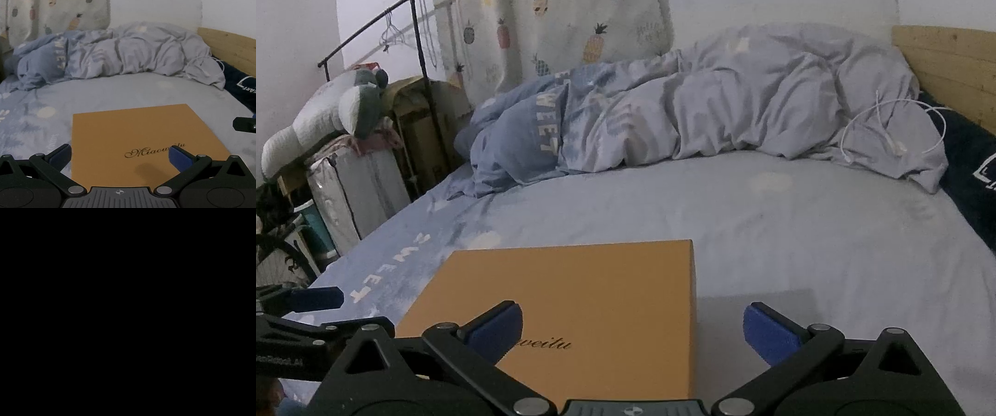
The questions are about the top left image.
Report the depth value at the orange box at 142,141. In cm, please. Depth: 26.7 cm.
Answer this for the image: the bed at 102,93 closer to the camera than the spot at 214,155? No
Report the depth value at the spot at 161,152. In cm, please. That's 24.7 cm.
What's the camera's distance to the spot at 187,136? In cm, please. It's about 28.4 cm away.
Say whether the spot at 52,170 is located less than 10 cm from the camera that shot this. Yes
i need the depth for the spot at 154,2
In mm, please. Around 1252 mm.
